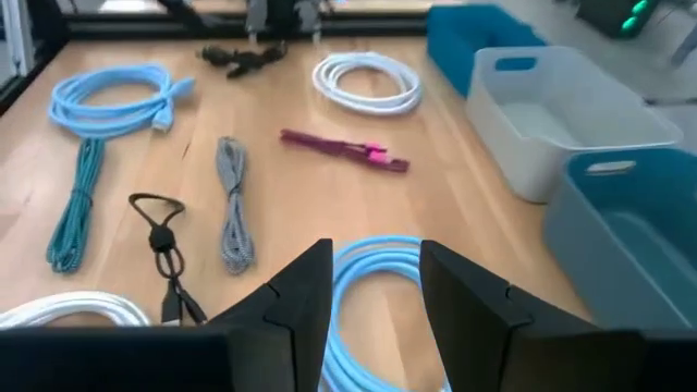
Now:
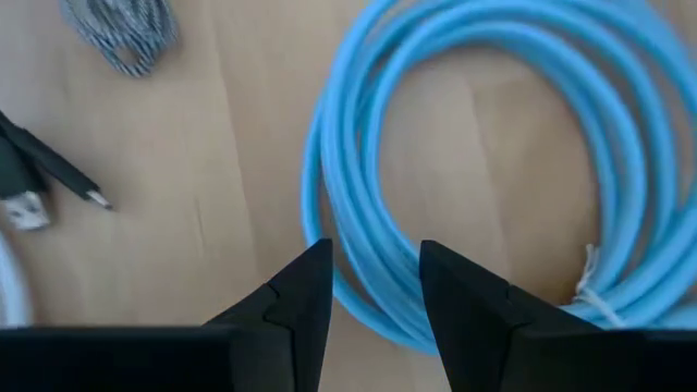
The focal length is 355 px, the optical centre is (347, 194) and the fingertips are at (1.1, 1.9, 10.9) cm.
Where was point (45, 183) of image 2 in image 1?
[183, 316]
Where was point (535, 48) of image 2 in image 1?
[412, 274]
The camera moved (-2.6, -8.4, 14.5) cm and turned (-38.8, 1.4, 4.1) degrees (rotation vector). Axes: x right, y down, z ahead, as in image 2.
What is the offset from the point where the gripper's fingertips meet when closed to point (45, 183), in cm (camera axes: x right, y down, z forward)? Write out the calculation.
Match in image 1: (183, 316)
Lens distortion: small
Without the rotation = (183, 316) rotated by (38.8, -1.4, -4.1) degrees = (173, 78)
Disparity in x = 173 - 45 = 128 px
Pixels from centre = 173 - 347 = -174 px
Depth = (focal length · move right - pixels from centre · move ahead) / disparity = (355 · (-2.6) - (-174) · 14.5) / 128 = (-923 - (-2523)) / 128 = 1600 / 128 = 12.5 cm
Right of the camera ≈ -10.8 cm
Down from the camera ≈ -0.4 cm
Offset = (right, down, depth) - fingertips = (-10.8, -0.4, 12.5) - (1.1, 1.9, 10.9) = (-11.9, -2.3, 1.6) cm
If I closed now, would that point be between the fingertips? no
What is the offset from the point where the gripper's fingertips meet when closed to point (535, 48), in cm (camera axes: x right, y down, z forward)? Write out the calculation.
Match in image 1: (412, 274)
Lens distortion: small
Without the rotation = (412, 274) rotated by (38.8, -1.4, -4.1) degrees = (405, 15)
Disparity in x = 405 - 535 = -130 px
Pixels from centre = 405 - 347 = 58 px
Depth = (focal length · move right - pixels from centre · move ahead) / disparity = (355 · (-2.6) - 58 · 14.5) / (-130) = (-923 - 841) / (-130) = -1764 / (-130) = 13.6 cm
Right of the camera = (x - centre x) · depth / focal length = (535 - 347) · 13.6 / 355 = 7.2 cm
Down from the camera = (y - centre y) · depth / focal length = (48 - 194) · 13.6 / 355 = -5.6 cm
Offset = (right, down, depth) - fingertips = (7.2, -5.6, 13.6) - (1.1, 1.9, 10.9) = (6.1, -7.5, 2.7) cm
If I closed now, would that point be between the fingertips? no
